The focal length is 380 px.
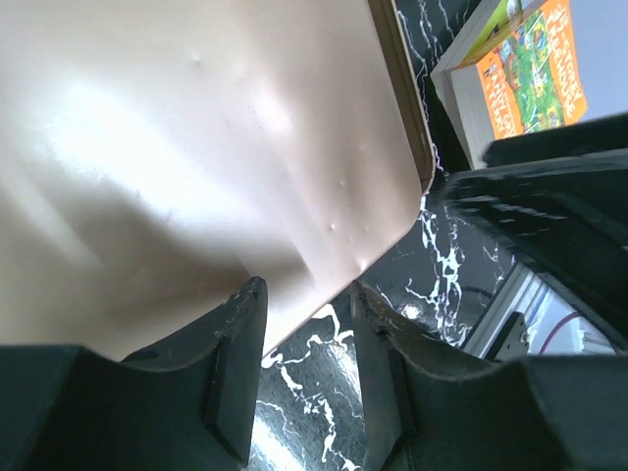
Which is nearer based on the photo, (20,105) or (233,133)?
(20,105)

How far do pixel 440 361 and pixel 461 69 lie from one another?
0.27 meters

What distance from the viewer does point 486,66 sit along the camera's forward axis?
27.8 centimetres

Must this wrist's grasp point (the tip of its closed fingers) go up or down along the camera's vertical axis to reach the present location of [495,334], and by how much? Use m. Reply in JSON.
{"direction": "down", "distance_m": 0.092}

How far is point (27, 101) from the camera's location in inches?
3.93

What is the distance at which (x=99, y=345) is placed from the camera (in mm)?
119

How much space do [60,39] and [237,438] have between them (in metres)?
0.11

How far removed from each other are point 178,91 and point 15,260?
0.223 ft

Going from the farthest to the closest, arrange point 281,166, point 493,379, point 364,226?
point 364,226, point 281,166, point 493,379

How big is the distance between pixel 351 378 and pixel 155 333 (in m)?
0.20

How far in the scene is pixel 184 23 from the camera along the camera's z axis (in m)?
0.12

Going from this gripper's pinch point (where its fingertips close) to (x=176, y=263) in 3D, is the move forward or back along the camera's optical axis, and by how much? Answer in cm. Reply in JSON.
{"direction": "back", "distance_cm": 2.0}

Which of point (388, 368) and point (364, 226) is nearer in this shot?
point (388, 368)

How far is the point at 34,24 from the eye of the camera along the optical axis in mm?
98

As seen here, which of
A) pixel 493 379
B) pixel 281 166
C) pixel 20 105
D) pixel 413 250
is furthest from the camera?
pixel 413 250

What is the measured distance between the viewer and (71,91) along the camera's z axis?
0.344 feet

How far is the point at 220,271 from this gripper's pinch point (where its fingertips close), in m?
0.04

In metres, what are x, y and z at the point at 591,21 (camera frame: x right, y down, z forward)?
(0.299, -0.237, 0.412)

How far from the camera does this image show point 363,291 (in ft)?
0.42

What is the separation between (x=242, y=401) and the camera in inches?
3.69

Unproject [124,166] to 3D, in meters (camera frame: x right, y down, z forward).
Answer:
(-0.058, -0.022, 0.116)

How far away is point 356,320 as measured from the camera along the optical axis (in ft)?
0.43

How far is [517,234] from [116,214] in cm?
12.8

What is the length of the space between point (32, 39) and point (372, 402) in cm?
12.8

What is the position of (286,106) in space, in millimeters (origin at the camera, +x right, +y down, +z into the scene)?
(-11, -51, 147)

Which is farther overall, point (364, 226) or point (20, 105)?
point (364, 226)

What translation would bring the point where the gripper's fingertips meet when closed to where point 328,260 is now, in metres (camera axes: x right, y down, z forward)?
(0.007, -0.010, 0.021)
